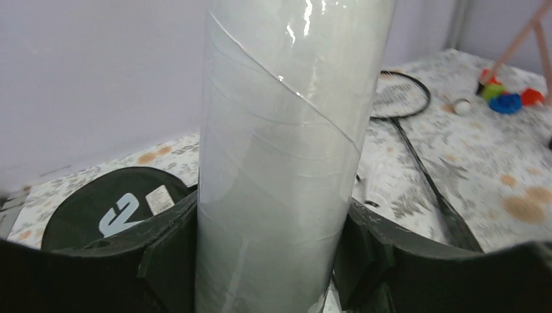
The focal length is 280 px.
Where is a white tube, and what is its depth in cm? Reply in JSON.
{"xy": [293, 50], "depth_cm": 6.7}
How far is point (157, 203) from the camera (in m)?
0.460
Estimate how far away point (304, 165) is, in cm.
7.7
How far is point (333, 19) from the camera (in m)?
0.066
